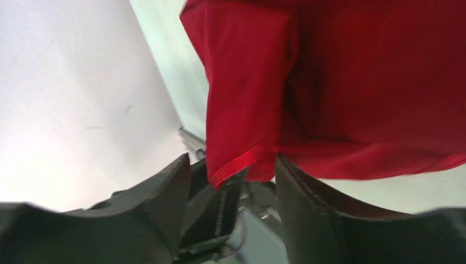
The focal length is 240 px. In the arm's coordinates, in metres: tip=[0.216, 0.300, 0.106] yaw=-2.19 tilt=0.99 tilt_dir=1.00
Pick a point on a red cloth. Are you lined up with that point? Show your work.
Red cloth: pixel (335, 72)
Spot straight below the gripper: (272, 135)
Error right in the image ≈ -0.009 m (measured in the arm's xy plane; from this camera angle, the point appears right of the landing spot)
Error up in the image ≈ 0.021 m
Image right, in the arm's axes = (cos(yaw), sin(yaw)) = (cos(-2.19), sin(-2.19)) = (-0.580, -0.814)
Image up, in the arm's axes = (-sin(yaw), cos(yaw)) = (0.814, -0.580)
Move = error right × image right + error up × image up = -0.009 × (-0.580, -0.814) + 0.021 × (0.814, -0.580) = (0.022, -0.005) m
Goal = tip + move = (0.216, 0.300) + (0.022, -0.005) = (0.238, 0.295) m
Length of the move = √(0.022² + (-0.005)²) = 0.023 m
Lined up (within 0.02 m)? 0.023 ≥ 0.02, so no
